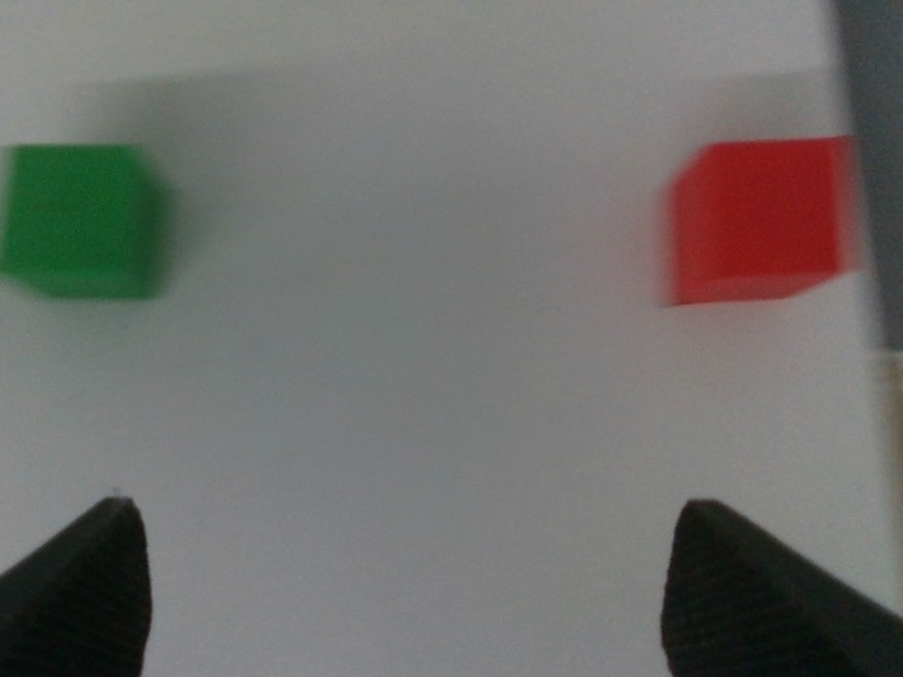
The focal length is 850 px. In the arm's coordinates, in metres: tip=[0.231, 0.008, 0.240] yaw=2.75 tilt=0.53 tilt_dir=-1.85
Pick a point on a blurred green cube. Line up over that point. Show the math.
Blurred green cube: at (79, 224)
Going straight down, the gripper lands at: (411, 511)
Offset right in the picture ≈ -0.123 m
Offset up in the picture ≈ 0.105 m
Picture right, in the arm's axes = (cos(yaw), sin(yaw)) = (cos(2.75), sin(2.75)) = (-0.924, 0.382)
Picture up, in the arm's axes = (-sin(yaw), cos(yaw)) = (-0.382, -0.924)
Move = offset right × picture right + offset up × picture up = -0.123 × (-0.924, 0.382) + 0.105 × (-0.382, -0.924) = (0.074, -0.144) m
Target = tip + move = (0.231, 0.008) + (0.074, -0.144) = (0.305, -0.136) m
Distance to move = √(0.074² + (-0.144)²) = 0.162 m
Lined up already (within 0.02 m)? 0.162 ≥ 0.02, so no
